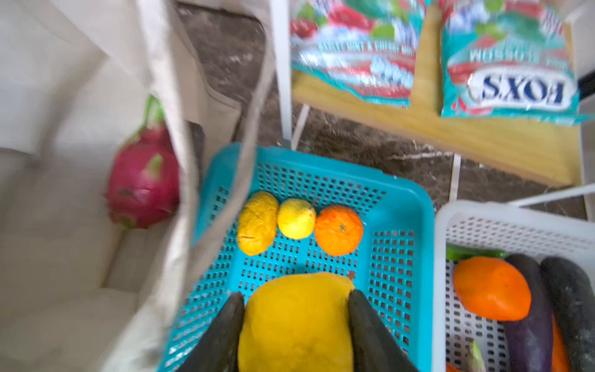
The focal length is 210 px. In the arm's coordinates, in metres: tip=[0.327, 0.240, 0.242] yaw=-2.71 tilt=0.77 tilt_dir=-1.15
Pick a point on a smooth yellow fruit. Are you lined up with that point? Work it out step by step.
Smooth yellow fruit: pixel (294, 336)
Where the gripper would land if lowered vertically: (295, 303)
Gap right in the picture ≈ 0.000 m
Gap up in the picture ≈ -0.005 m
Picture right, in the arm's axes = (cos(yaw), sin(yaw)) = (cos(-2.71), sin(-2.71)) = (-0.908, -0.418)
Picture up, in the arm's axes = (-sin(yaw), cos(yaw)) = (0.418, -0.908)
Move = gap right × picture right + gap up × picture up = 0.000 × (-0.908, -0.418) + (-0.005) × (0.418, -0.908) = (-0.002, 0.005) m
Goal = tip + move = (0.327, 0.240) + (-0.002, 0.005) = (0.325, 0.245) m
Distance to move = √((-0.002)² + 0.005²) = 0.005 m
Lined up (within 0.02 m)? 0.005 < 0.02, so yes
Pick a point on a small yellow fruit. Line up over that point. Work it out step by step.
Small yellow fruit: pixel (296, 217)
Where the gripper would land if lowered vertically: (295, 303)
Gap right in the picture ≈ 0.003 m
Gap up in the picture ≈ 0.062 m
Picture right, in the arm's axes = (cos(yaw), sin(yaw)) = (cos(-2.71), sin(-2.71)) = (-0.908, -0.418)
Picture up, in the arm's axes = (-sin(yaw), cos(yaw)) = (0.418, -0.908)
Move = gap right × picture right + gap up × picture up = 0.003 × (-0.908, -0.418) + 0.062 × (0.418, -0.908) = (0.023, -0.058) m
Goal = tip + move = (0.327, 0.240) + (0.023, -0.058) = (0.350, 0.182) m
Distance to move = √(0.023² + (-0.058)²) = 0.062 m
Lined up already (within 0.02 m)? 0.062 ≥ 0.02, so no
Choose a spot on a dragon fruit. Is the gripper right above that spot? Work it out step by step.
Dragon fruit: pixel (143, 185)
Where the gripper would land if lowered vertically: (295, 303)
Gap right in the picture ≈ -0.184 m
Gap up in the picture ≈ 0.096 m
Picture right, in the arm's axes = (cos(yaw), sin(yaw)) = (cos(-2.71), sin(-2.71)) = (-0.908, -0.418)
Picture up, in the arm's axes = (-sin(yaw), cos(yaw)) = (0.418, -0.908)
Move = gap right × picture right + gap up × picture up = -0.184 × (-0.908, -0.418) + 0.096 × (0.418, -0.908) = (0.207, -0.010) m
Goal = tip + move = (0.327, 0.240) + (0.207, -0.010) = (0.534, 0.230) m
Distance to move = √(0.207² + (-0.010)²) = 0.207 m
Lined up (within 0.02 m)? 0.207 ≥ 0.02, so no
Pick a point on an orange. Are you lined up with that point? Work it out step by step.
Orange: pixel (339, 228)
Where the gripper would land if lowered vertically: (295, 303)
Gap right in the picture ≈ 0.061 m
Gap up in the picture ≈ 0.050 m
Picture right, in the arm's axes = (cos(yaw), sin(yaw)) = (cos(-2.71), sin(-2.71)) = (-0.908, -0.418)
Picture up, in the arm's axes = (-sin(yaw), cos(yaw)) = (0.418, -0.908)
Move = gap right × picture right + gap up × picture up = 0.061 × (-0.908, -0.418) + 0.050 × (0.418, -0.908) = (-0.034, -0.071) m
Goal = tip + move = (0.327, 0.240) + (-0.034, -0.071) = (0.293, 0.169) m
Distance to move = √((-0.034)² + (-0.071)²) = 0.079 m
Lined up (within 0.02 m)? 0.079 ≥ 0.02, so no
